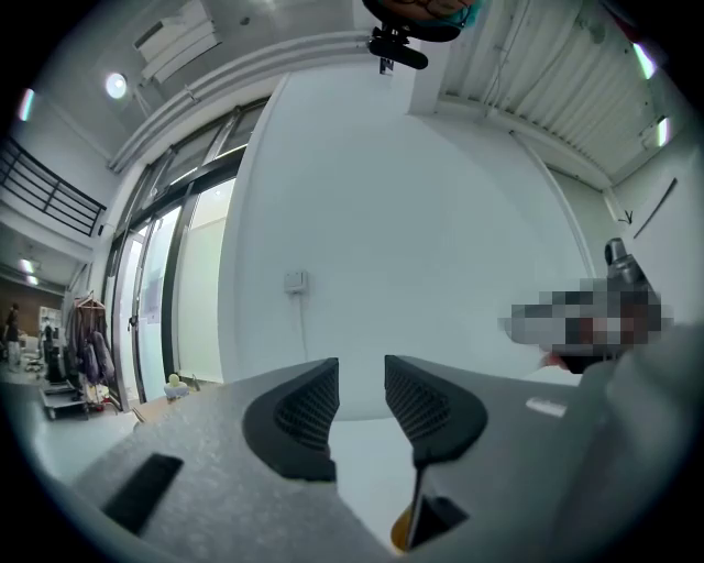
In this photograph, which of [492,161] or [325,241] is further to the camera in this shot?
[492,161]

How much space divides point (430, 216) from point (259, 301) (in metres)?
0.809

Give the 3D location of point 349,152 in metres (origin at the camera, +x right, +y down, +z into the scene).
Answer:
(-0.040, -0.685, 0.775)

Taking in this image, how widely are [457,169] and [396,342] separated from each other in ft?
3.089

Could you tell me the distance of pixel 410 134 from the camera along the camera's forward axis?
31.85 inches

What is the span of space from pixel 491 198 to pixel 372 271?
776mm

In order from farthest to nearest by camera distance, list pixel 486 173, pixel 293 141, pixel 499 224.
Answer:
pixel 293 141 → pixel 486 173 → pixel 499 224

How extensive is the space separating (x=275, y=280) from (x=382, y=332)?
0.457m

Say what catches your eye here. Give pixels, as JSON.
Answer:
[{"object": "container", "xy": [406, 531]}]

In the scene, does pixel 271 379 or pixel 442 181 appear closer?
pixel 271 379

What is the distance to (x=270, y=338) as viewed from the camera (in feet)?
1.868

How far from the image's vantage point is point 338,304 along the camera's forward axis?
598mm

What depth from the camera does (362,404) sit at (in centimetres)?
49.9

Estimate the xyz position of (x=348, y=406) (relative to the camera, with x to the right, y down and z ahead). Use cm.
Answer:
(-3.0, 45.6, 49.9)

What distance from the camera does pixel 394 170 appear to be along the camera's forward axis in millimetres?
734

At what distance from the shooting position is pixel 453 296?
23.09 inches

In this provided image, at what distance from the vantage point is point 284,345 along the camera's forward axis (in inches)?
22.13

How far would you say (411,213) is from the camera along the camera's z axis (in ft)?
2.212
